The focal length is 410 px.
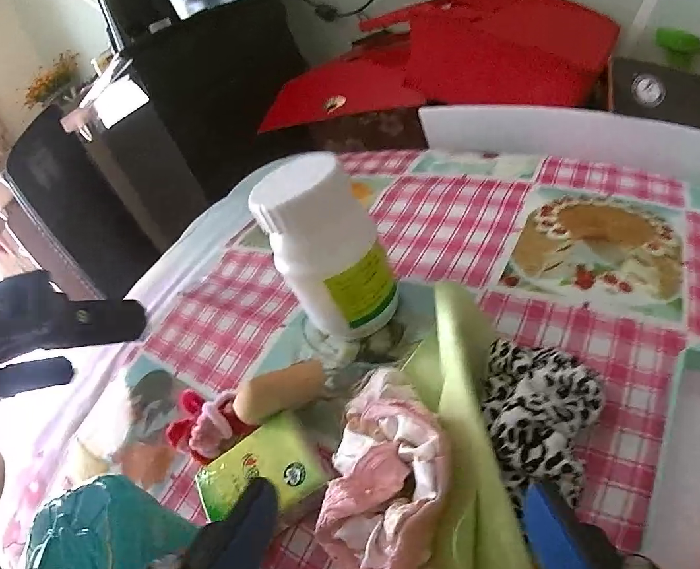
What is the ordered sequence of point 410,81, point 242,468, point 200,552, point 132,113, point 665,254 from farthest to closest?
point 132,113
point 410,81
point 665,254
point 242,468
point 200,552

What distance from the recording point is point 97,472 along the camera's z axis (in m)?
0.236

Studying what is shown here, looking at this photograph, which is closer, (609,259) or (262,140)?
(609,259)

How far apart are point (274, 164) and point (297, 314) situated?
1.034 ft

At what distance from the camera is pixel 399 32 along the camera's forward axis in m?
0.607

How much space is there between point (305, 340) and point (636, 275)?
0.212 meters

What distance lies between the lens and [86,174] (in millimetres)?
560

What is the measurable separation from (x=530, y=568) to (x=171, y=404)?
0.806 ft

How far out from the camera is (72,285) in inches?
29.82

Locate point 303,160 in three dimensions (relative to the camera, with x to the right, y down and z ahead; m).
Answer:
(-0.026, -0.068, 0.211)

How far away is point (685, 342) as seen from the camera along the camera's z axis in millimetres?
155

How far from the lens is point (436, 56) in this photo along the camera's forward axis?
1.281 ft

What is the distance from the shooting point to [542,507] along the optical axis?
82 millimetres

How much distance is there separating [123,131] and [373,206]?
70.3cm

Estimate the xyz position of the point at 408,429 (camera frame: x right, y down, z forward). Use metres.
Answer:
(0.020, 0.050, 0.134)

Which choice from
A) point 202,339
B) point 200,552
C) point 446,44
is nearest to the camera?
point 200,552

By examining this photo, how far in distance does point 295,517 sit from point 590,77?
42.3 cm

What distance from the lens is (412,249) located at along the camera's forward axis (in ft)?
0.947

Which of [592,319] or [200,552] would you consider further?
[592,319]

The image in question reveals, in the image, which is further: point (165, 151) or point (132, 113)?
point (132, 113)

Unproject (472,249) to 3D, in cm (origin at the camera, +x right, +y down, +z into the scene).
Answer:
(8.1, -2.6, 26.6)

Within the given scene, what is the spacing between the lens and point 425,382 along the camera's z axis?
19.6cm

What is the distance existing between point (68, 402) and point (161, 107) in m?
0.464
